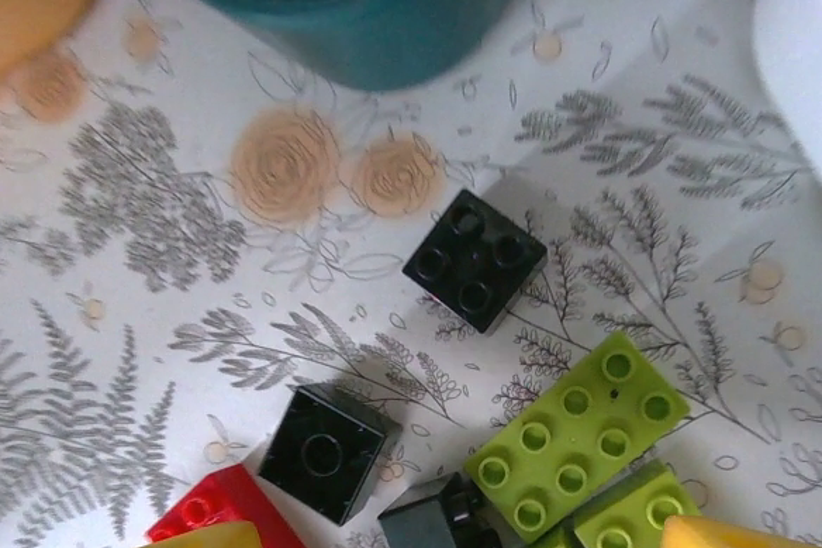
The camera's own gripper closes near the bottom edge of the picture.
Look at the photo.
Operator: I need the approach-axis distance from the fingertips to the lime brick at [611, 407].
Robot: Around 67mm to go.
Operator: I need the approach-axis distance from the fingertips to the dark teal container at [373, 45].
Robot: Around 92mm to go.
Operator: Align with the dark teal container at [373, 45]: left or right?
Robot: Left, as far as I can tell.
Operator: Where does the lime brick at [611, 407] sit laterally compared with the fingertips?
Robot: It's 45mm right.
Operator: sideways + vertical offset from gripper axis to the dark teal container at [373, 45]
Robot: It's 22mm left and 80mm up.
